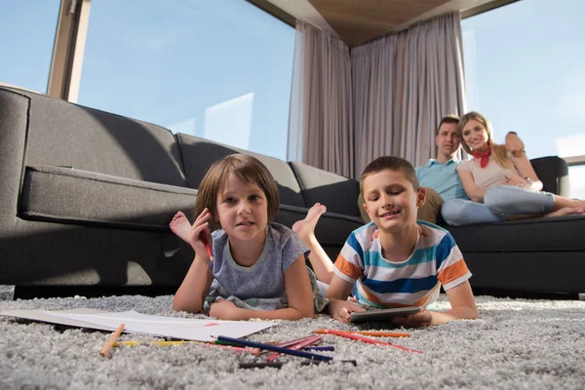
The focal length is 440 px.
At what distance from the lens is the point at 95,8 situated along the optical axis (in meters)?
2.81

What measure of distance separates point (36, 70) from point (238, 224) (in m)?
2.20

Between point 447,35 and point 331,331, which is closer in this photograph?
point 331,331

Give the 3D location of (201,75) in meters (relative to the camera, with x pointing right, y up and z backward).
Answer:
(-0.72, 0.94, -3.42)

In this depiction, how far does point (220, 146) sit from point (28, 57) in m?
1.23

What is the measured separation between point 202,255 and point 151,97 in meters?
2.33

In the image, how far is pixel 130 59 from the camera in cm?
300

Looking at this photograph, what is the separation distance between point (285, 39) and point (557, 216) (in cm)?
310

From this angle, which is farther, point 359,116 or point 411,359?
point 359,116

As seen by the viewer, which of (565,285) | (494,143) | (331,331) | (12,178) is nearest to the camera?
(331,331)

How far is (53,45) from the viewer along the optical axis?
2619 mm

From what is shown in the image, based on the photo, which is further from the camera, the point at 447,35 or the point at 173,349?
the point at 447,35

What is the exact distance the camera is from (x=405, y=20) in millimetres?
4137

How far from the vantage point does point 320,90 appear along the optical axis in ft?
13.9

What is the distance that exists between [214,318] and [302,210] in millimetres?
1044

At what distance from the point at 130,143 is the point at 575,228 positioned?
1957 mm

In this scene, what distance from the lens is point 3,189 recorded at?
1245 millimetres

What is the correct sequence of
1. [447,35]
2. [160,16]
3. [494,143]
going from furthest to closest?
[447,35]
[160,16]
[494,143]

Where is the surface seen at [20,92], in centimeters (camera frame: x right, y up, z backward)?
(-89, 34, -144)

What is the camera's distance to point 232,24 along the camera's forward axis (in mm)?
3738

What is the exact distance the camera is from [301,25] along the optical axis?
4.22 metres

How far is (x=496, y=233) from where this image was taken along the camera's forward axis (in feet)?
6.68

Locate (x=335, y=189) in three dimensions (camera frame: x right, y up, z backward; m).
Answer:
(0.30, 0.04, -2.98)
